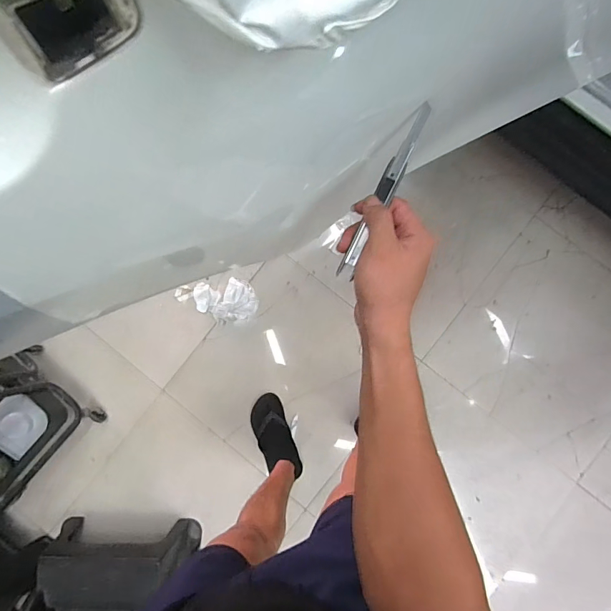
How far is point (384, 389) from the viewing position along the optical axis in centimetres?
34.3

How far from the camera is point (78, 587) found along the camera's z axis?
1089mm

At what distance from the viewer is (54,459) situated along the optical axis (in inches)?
52.19

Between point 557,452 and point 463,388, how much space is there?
359 mm

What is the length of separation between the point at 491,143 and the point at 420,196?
277 millimetres

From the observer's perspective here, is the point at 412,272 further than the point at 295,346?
No

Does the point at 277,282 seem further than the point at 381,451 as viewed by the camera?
Yes

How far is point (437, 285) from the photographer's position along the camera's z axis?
1.338 m

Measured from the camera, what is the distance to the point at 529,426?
4.294 feet

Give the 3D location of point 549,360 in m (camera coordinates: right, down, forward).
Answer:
(0.796, 0.179, 1.320)

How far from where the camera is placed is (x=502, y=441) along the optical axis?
1321 mm

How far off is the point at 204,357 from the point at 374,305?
1107 millimetres

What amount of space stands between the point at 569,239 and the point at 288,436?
1132mm

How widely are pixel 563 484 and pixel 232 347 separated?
3.801 feet

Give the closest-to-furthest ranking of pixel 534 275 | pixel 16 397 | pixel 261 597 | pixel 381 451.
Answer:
pixel 381 451, pixel 261 597, pixel 16 397, pixel 534 275

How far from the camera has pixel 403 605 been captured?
305 millimetres

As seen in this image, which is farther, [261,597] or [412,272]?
[261,597]

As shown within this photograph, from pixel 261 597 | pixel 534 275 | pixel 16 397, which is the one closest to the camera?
pixel 261 597

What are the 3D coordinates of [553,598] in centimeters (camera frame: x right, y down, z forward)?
(80.3, 94.9, 130.8)

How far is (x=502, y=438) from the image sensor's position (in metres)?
1.321

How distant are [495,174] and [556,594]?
138.0 centimetres

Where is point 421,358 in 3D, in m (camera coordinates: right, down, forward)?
(0.382, 0.173, 1.327)

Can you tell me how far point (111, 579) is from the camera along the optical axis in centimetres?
108.1
